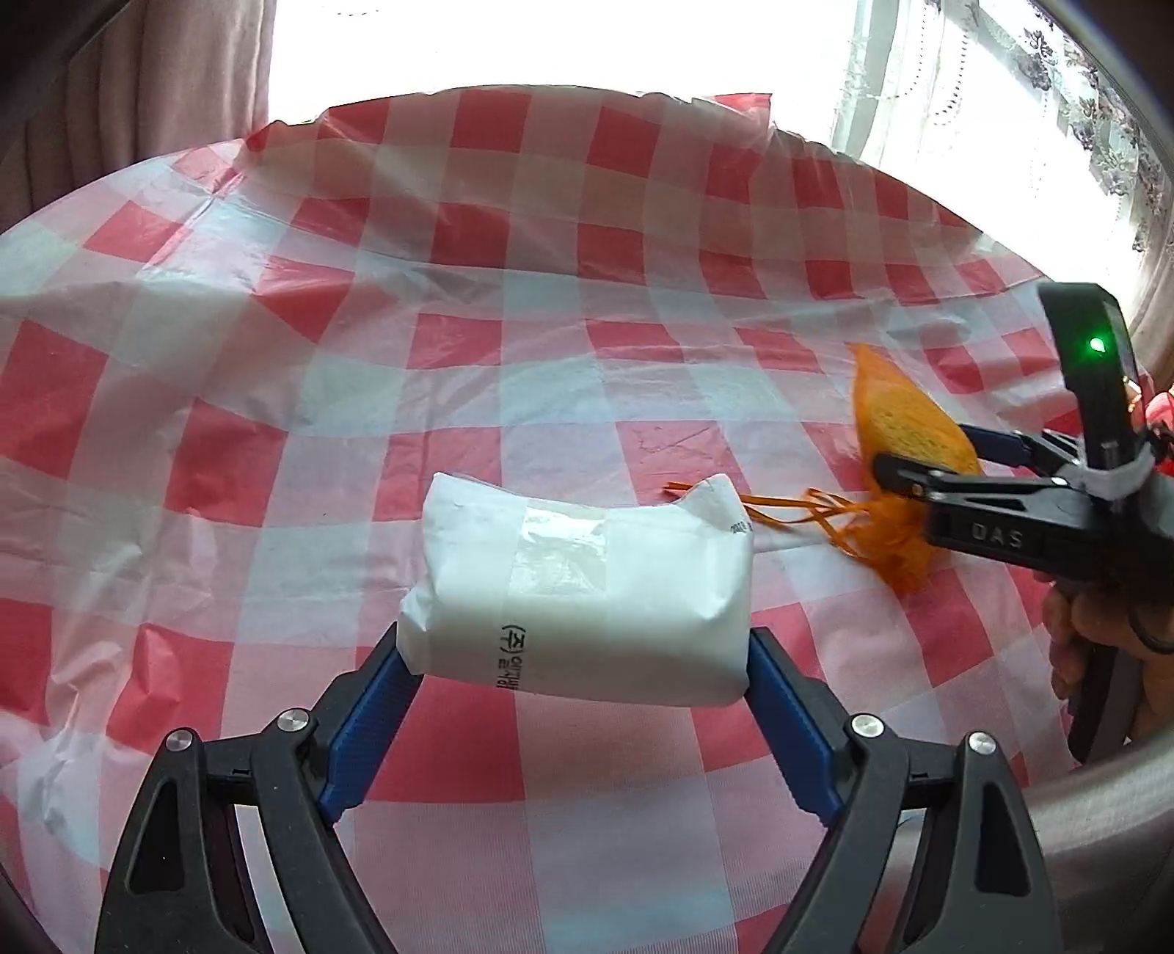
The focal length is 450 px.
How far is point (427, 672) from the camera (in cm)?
9.3
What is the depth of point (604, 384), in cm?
24.2
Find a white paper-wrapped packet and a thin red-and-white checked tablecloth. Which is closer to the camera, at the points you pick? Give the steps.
White paper-wrapped packet: at (587, 587), depth ≈ 9.5 cm
Thin red-and-white checked tablecloth: at (293, 366), depth ≈ 19.7 cm
Depths: 9.5 < 19.7
Closer: white paper-wrapped packet
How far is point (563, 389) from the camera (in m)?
0.24
